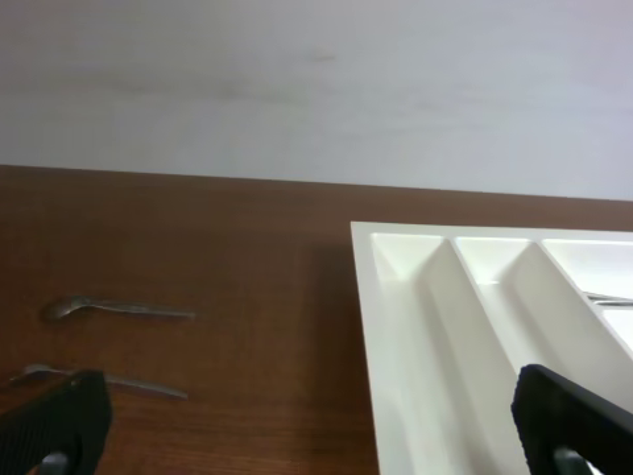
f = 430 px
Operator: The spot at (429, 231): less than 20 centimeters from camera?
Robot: no
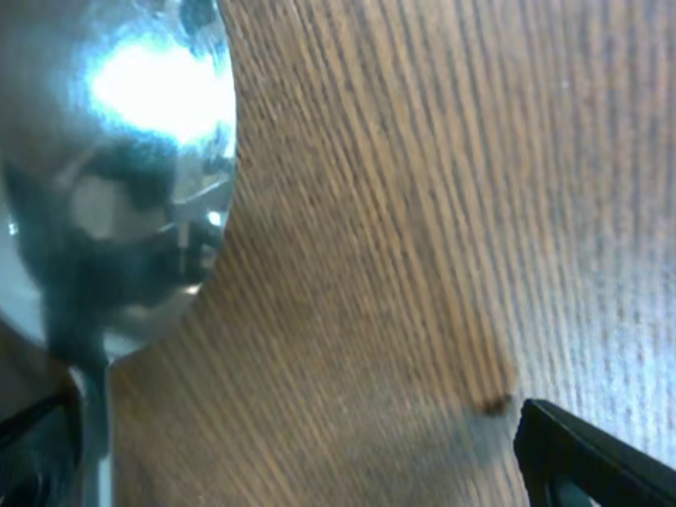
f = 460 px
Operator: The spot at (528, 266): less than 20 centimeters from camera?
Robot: yes
